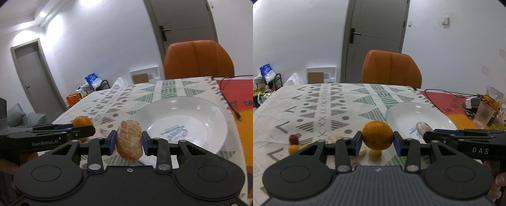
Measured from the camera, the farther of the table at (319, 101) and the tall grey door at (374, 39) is the tall grey door.
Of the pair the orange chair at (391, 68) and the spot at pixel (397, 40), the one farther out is the spot at pixel (397, 40).
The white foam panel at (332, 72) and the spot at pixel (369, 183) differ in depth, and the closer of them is the spot at pixel (369, 183).
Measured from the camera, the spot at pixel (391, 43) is 159.6cm away.
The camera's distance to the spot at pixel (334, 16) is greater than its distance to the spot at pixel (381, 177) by 112.7cm.
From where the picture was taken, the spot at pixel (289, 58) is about 126.3cm away.
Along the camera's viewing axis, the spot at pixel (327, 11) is 110.1cm out.
